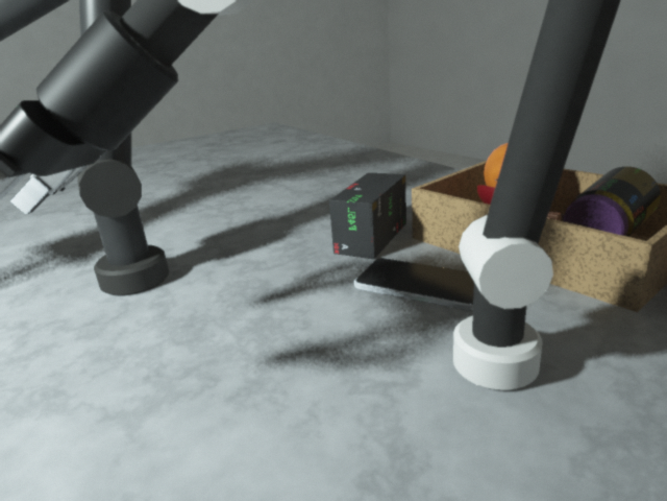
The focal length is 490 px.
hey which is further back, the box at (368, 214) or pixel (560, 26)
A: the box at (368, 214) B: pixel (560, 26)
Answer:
A
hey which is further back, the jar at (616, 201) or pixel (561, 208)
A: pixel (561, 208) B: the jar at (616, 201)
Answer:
A
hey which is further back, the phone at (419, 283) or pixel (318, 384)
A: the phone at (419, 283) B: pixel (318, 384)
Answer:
A
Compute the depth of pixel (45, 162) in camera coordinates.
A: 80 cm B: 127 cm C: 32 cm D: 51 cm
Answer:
C
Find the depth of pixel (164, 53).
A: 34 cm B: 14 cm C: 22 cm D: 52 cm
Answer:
A
